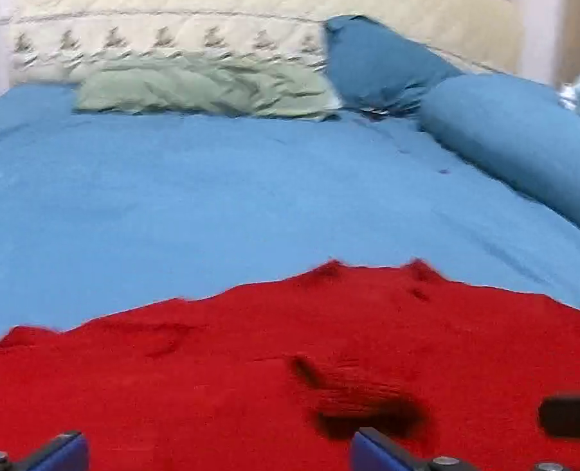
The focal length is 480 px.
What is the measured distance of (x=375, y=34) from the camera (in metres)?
1.384

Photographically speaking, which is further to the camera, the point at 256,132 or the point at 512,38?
the point at 512,38

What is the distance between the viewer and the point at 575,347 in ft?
1.086

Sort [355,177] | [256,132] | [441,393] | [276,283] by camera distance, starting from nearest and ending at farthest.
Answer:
1. [441,393]
2. [276,283]
3. [355,177]
4. [256,132]

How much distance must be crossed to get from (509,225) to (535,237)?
4.1cm

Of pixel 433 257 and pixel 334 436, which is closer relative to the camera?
pixel 334 436

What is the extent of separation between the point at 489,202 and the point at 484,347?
450 mm

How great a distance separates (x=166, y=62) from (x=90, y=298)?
3.270 ft

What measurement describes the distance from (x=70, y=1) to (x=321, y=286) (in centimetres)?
140.6

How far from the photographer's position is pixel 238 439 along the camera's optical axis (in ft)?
0.670

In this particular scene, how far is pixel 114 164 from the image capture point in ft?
2.079

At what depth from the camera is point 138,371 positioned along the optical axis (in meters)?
0.238

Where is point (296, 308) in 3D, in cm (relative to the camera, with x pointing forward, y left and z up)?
(33.4, -0.5, -5.1)

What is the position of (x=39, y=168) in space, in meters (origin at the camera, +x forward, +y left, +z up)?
(0.589, 0.336, 0.104)

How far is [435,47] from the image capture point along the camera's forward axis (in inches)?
59.70

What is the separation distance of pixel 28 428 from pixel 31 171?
477 millimetres

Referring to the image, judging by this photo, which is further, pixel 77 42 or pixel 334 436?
pixel 77 42

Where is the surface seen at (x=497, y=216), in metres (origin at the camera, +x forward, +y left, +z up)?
(0.642, -0.297, 0.037)

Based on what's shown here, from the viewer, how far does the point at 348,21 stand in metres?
1.408

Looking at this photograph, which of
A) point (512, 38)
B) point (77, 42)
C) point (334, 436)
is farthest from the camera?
point (512, 38)

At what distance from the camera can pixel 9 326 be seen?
0.266 meters

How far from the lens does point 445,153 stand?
102.4cm

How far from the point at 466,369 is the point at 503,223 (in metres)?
0.388
